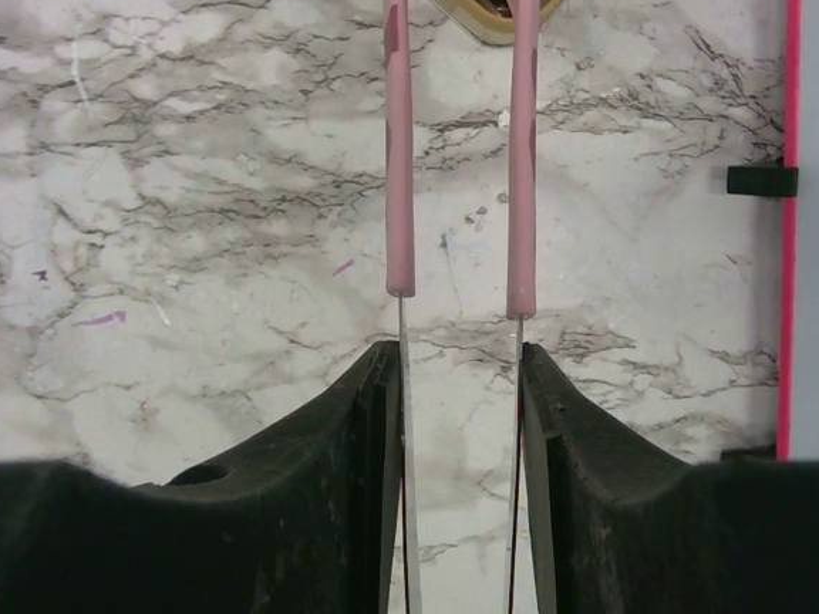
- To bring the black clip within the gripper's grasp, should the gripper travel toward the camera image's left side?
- no
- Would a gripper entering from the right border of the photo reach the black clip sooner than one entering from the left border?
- yes
